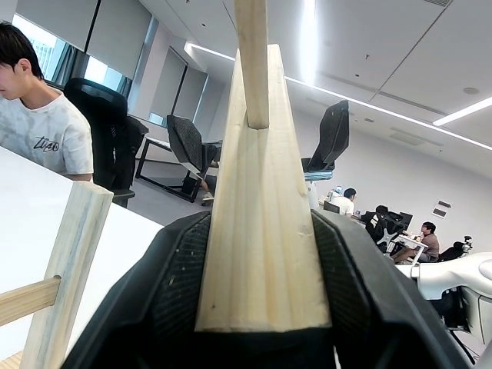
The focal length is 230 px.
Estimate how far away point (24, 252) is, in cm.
42.8
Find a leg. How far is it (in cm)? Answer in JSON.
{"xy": [262, 231], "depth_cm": 8.5}
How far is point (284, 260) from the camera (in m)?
0.078
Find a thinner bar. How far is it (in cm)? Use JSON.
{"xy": [252, 61], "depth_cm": 9.1}
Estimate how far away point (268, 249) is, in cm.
8.1
